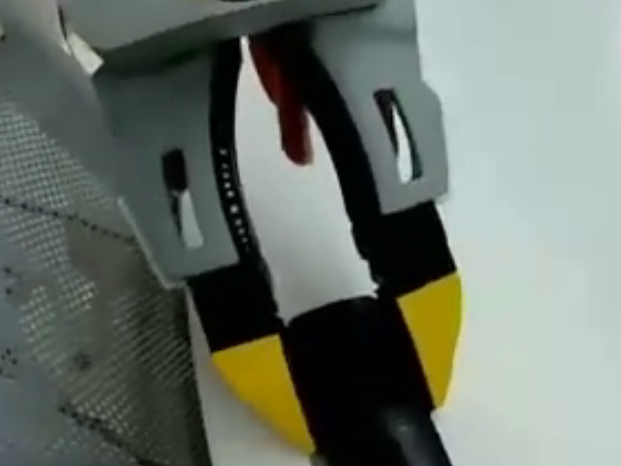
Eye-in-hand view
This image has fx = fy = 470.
Weighing the remote at pixel (389, 447) against pixel (608, 262) for camera distance, the nearer is the remote at pixel (389, 447).
Weighing pixel (477, 200) against pixel (422, 149) for camera distance, the nearer is pixel (422, 149).
Weighing pixel (520, 349) against pixel (249, 136) for camera distance, the nearer is pixel (520, 349).
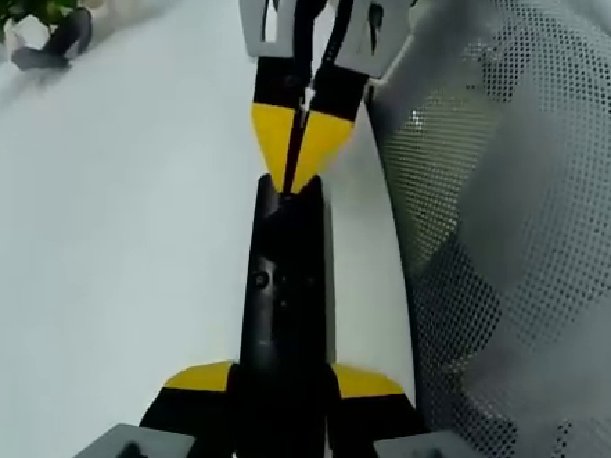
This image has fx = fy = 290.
Weighing the white round table at pixel (78, 250) against the black remote control at pixel (286, 306) for camera distance, the nearer is the black remote control.
Weighing pixel (92, 408) against pixel (96, 226) for camera distance, the nearer is pixel (92, 408).
Weighing pixel (65, 128) against pixel (101, 68) for camera distance, the nearer is pixel (65, 128).
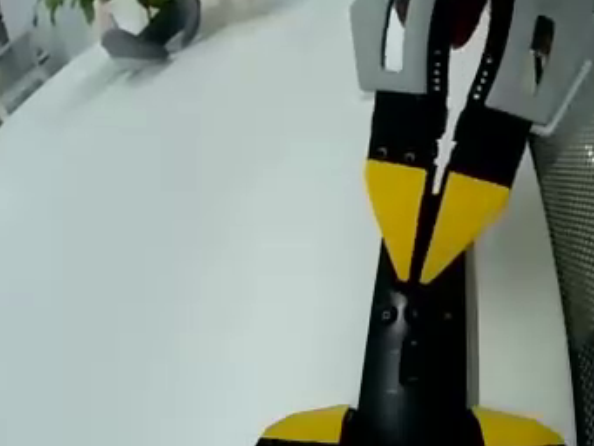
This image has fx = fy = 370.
Weighing the white table at pixel (154, 283) against the slim black remote control at pixel (410, 370) for camera distance, the nearer is the slim black remote control.
Weighing pixel (370, 21) against pixel (162, 279) for camera distance, the nearer is pixel (370, 21).
Weighing pixel (150, 84) against pixel (464, 270) for camera distance, the nearer is pixel (464, 270).
